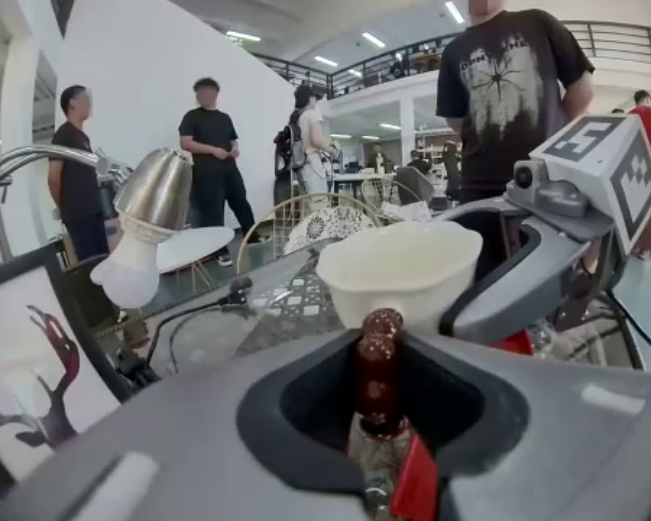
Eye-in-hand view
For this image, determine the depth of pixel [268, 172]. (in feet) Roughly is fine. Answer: About 11ft.
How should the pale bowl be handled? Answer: Grip it gently by the rim and keep it level, since it may be breakable.
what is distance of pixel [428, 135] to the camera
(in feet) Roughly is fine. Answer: I'd say 13ft.
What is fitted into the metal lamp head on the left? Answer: A white light bulb.
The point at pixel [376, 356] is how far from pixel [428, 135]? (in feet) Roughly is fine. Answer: About 18ft, straight-line.
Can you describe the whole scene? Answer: A gripper is working over a cluttered table in a large, bright indoor space with white walls and an upper level with railings. Near the gripper are a pale bowl, a desk lamp and a framed picture. Several people stand in the background, some of them in dark clothes, with chairs and tables around them.
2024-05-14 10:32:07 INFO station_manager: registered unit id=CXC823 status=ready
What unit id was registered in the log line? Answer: The registered unit id is CXC823.
